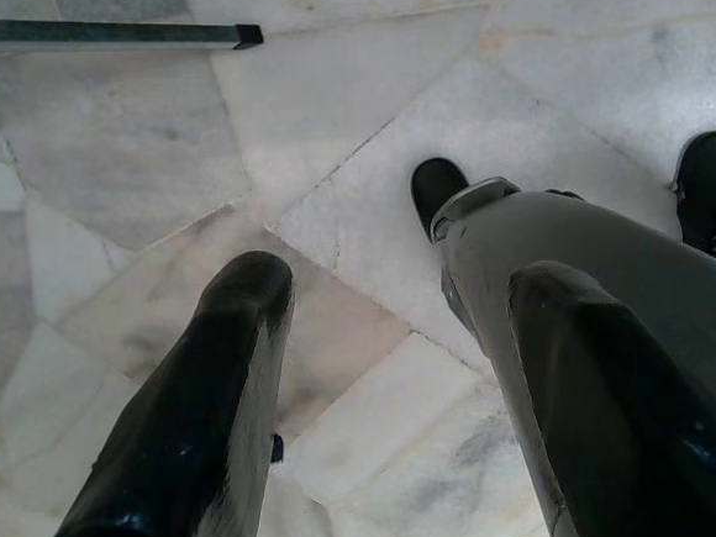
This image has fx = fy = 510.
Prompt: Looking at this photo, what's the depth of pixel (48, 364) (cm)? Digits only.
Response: 73.5

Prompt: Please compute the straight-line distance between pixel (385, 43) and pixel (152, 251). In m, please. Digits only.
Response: 0.398

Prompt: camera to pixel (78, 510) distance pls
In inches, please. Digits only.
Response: 2.1

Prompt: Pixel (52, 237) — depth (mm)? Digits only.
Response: 685

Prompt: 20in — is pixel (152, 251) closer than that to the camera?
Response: Nope

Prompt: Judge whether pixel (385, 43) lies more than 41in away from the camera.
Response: Nope

